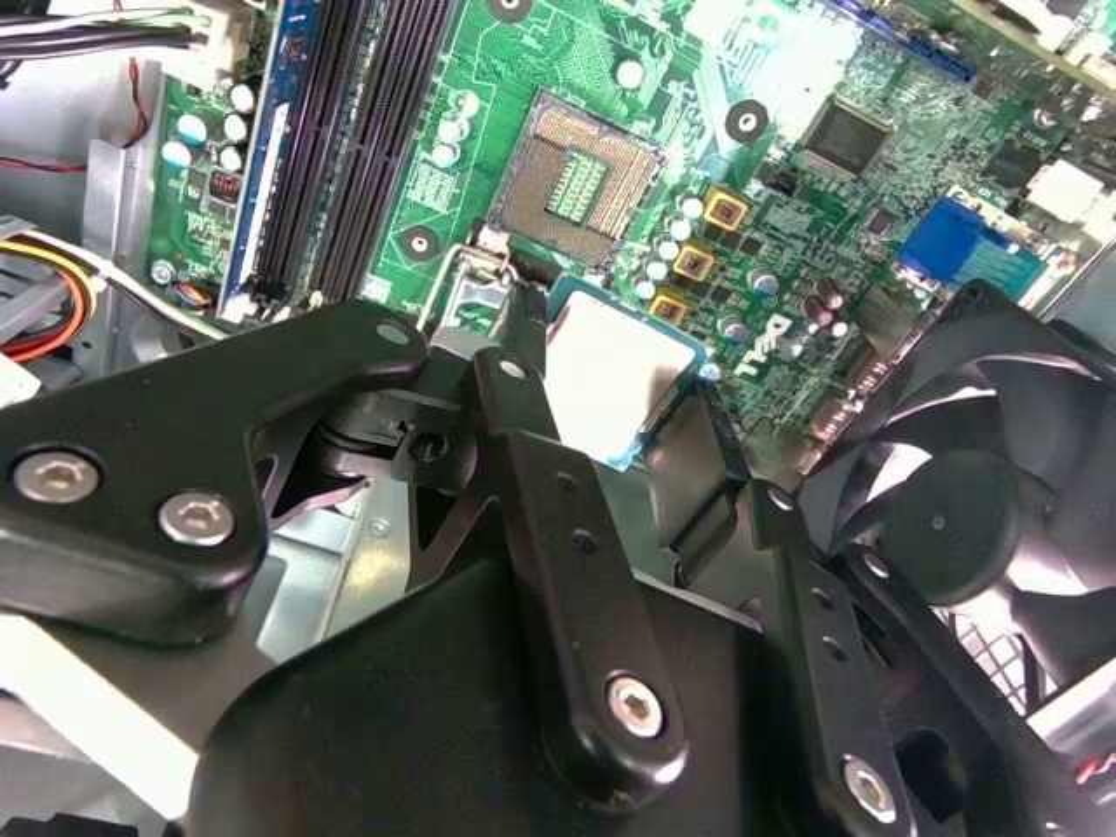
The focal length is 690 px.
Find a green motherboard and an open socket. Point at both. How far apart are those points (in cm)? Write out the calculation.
Green motherboard: at (820, 229), depth ≈ 21.9 cm
Open socket: at (585, 183), depth ≈ 20.9 cm
Offset across the image ≈ 7.6 cm
Depth offset = 21.9 − 20.9 = 1.0 cm
Distance = √(offset across the image² + depth offset²) = √(7.6² + 1.0²) = 7.7 cm
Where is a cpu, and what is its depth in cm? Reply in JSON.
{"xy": [609, 365], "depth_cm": 15.0}
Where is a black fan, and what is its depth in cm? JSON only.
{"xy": [977, 525], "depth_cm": 15.0}
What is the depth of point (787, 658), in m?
0.083
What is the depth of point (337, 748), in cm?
5.5
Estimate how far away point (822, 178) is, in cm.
21.0
